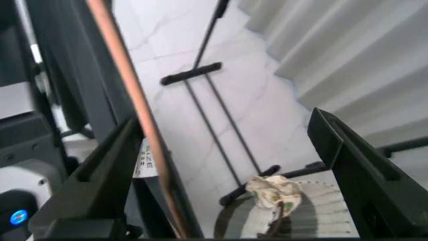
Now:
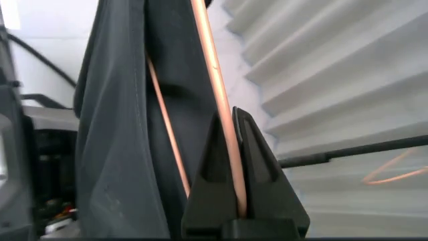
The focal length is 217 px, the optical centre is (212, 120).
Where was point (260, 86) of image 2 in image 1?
[292, 80]
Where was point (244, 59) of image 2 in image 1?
[270, 55]
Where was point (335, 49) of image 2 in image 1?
[372, 24]
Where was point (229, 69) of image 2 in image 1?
[256, 69]
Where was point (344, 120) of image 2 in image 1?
[398, 101]
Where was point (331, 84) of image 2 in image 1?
[374, 64]
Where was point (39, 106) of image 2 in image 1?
[83, 138]
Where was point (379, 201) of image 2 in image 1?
out of view
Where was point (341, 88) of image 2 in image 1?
[387, 66]
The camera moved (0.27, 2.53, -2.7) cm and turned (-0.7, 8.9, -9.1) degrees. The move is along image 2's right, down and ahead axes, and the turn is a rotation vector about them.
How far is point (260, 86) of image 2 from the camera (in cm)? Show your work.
Same point in image 1: (292, 80)
Lens distortion: small
Without the rotation = (292, 80) rotated by (0.7, -8.9, 9.1) degrees = (261, 89)
Disparity in y = 89 − 86 = 3 px, too small to triangulate
Depth ≈ 158.7 cm
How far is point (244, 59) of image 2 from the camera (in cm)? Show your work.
Same point in image 1: (270, 55)
Lens distortion: small
Without the rotation = (270, 55) rotated by (0.7, -8.9, 9.1) degrees = (245, 61)
Disparity in y = 61 − 59 = 2 px, too small to triangulate
Depth ≈ 162.2 cm
